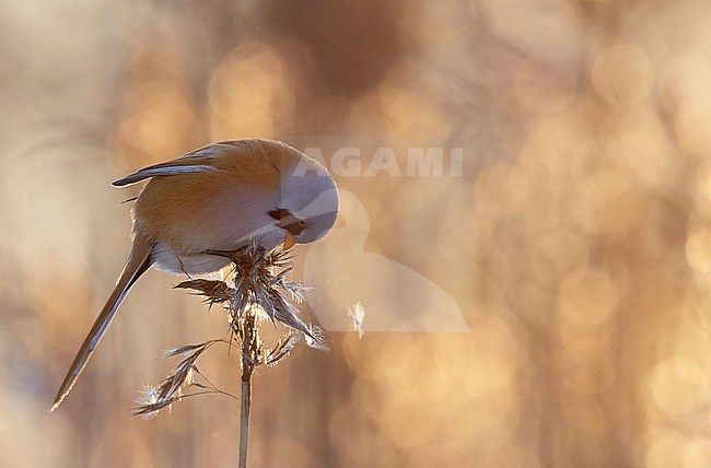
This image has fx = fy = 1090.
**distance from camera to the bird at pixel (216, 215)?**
0.396 m

